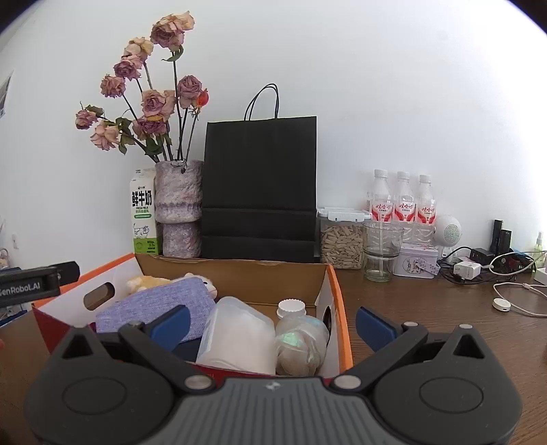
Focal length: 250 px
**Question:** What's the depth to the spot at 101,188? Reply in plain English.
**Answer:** In this image, the depth of the spot at 101,188 is roughly 710 mm.

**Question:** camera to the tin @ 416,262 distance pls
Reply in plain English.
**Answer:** The tin @ 416,262 appears at a camera distance of 486 mm.

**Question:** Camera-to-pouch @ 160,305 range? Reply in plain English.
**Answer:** Looking through the camera, the pouch @ 160,305 is about 265 mm away.

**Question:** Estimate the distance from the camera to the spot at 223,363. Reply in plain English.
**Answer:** From where the picture was taken, the spot at 223,363 is about 167 mm away.

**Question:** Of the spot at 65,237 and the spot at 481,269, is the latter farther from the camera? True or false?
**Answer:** False.

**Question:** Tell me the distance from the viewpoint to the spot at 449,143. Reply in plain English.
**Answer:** Relative to the camera, the spot at 449,143 sits at a depth of 525 mm.

